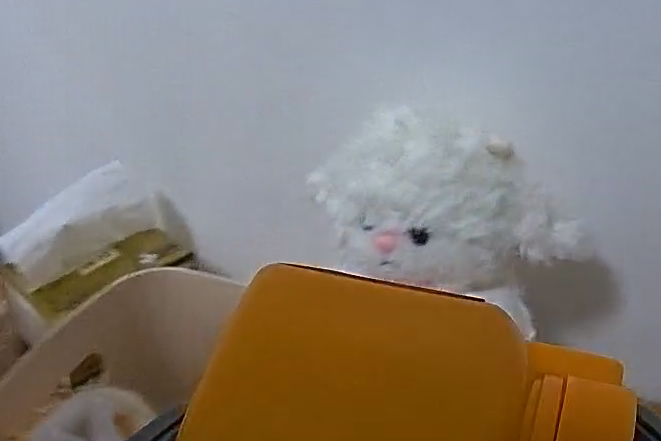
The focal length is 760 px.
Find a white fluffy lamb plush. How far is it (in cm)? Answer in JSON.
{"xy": [425, 198], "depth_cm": 40.1}
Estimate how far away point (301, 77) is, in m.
0.507
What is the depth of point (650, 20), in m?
0.414
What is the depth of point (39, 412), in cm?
37.1
